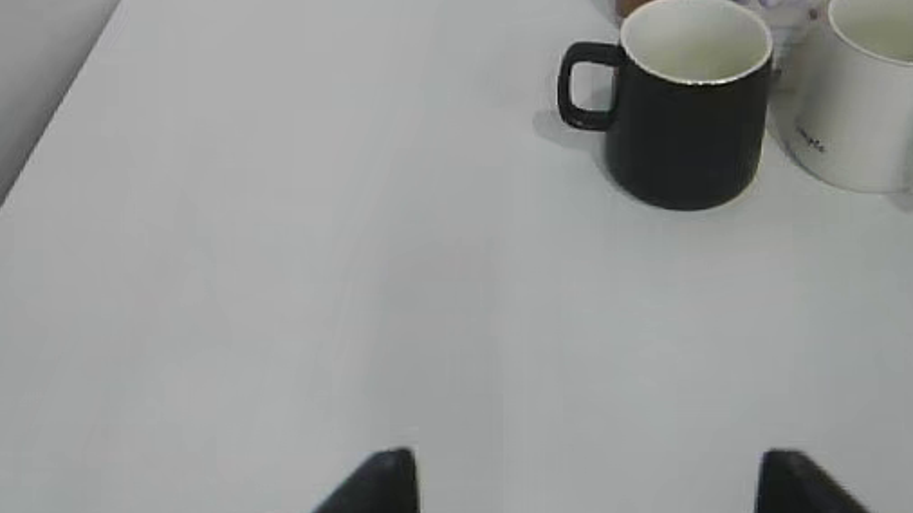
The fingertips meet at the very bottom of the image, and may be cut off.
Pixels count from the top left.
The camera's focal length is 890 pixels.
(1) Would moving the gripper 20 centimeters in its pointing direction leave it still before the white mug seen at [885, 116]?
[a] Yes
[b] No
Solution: [a]
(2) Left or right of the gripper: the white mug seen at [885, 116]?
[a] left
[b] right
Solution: [b]
